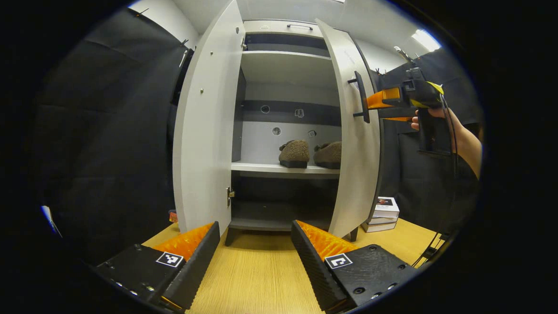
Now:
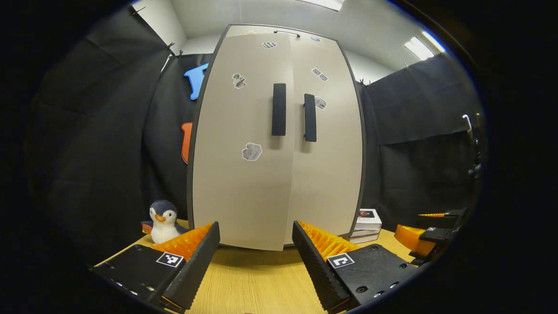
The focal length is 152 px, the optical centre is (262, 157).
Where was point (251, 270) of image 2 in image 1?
[271, 256]
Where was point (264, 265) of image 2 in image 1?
[285, 251]
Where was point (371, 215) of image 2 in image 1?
[390, 203]
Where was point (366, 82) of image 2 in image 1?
[382, 71]
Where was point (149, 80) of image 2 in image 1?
[168, 77]
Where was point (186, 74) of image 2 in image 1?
hidden
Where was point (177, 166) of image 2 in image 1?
hidden
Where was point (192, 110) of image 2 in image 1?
hidden
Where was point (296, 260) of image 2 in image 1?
hidden
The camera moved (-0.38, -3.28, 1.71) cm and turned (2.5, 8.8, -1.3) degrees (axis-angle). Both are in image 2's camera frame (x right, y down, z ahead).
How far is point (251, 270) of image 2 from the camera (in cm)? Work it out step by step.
Same point in image 1: (271, 256)
Lens distortion: too large to triangulate
Depth by eye ≈ 32.3 cm
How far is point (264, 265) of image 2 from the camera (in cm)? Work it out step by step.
Same point in image 1: (285, 251)
Lens distortion: too large to triangulate
Depth by eye ≈ 35.4 cm
